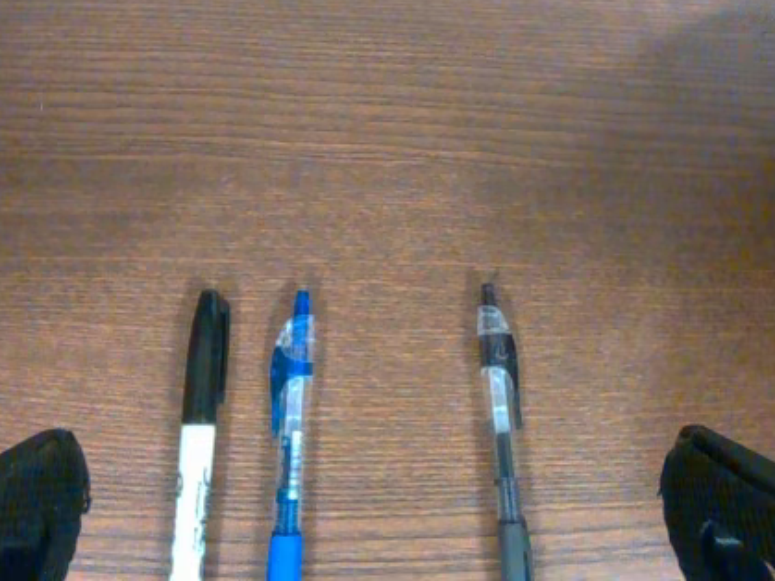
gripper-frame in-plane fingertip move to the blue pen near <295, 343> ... left by 3.3 cm and down by 6.1 cm
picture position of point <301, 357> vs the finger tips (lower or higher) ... higher
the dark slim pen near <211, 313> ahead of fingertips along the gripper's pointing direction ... 12.6 cm
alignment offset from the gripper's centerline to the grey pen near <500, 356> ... right by 4.5 cm and down by 6.5 cm
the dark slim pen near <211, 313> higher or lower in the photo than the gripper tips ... higher
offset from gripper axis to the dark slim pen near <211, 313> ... left by 6.6 cm and down by 5.2 cm
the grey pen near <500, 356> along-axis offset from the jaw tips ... 11.8 cm
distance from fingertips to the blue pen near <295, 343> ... 13.8 cm
